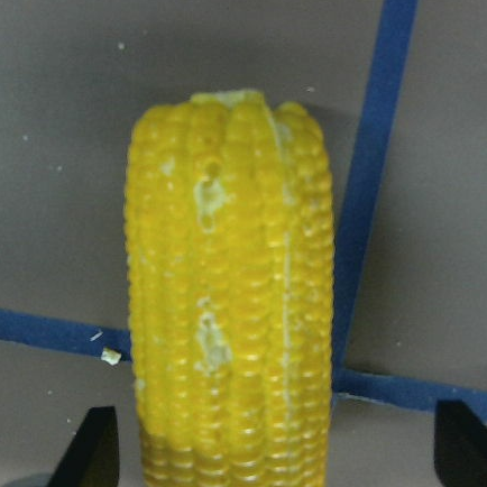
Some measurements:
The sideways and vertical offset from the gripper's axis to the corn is 13 mm left and 46 mm up.
